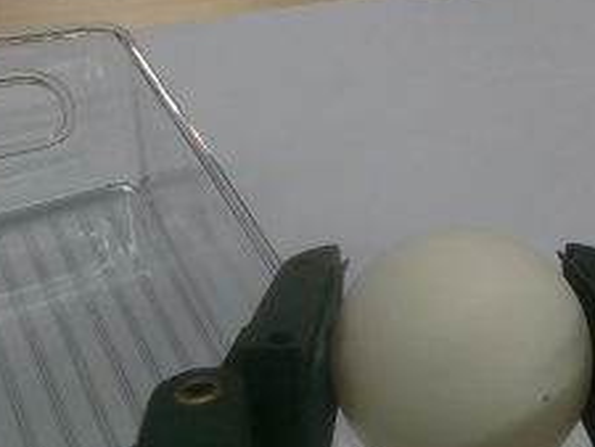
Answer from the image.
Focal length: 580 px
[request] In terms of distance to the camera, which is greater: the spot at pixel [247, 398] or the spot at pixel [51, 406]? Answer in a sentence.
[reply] The spot at pixel [51, 406] lies farther out.
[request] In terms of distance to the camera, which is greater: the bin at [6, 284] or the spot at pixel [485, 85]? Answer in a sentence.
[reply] The spot at pixel [485, 85] lies farther out.
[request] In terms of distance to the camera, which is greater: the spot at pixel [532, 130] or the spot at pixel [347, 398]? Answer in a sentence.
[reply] The spot at pixel [532, 130] lies farther out.
